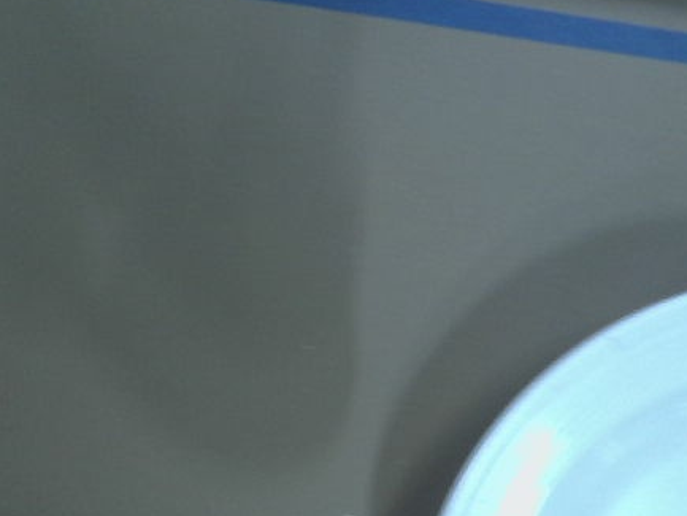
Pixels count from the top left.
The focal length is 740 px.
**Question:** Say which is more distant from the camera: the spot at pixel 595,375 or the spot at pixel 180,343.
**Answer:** The spot at pixel 180,343.

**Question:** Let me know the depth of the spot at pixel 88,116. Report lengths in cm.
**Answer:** 24.3 cm.

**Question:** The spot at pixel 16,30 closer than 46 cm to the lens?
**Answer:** Yes.

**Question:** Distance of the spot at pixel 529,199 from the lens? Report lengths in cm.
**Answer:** 24.6 cm.

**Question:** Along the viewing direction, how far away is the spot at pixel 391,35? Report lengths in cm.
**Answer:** 24.3 cm.

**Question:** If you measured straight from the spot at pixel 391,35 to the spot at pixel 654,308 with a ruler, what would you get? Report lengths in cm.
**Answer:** 11.9 cm.

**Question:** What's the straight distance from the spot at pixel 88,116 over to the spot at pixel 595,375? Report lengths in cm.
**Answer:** 17.7 cm.

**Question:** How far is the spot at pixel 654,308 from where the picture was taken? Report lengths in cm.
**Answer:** 21.3 cm.

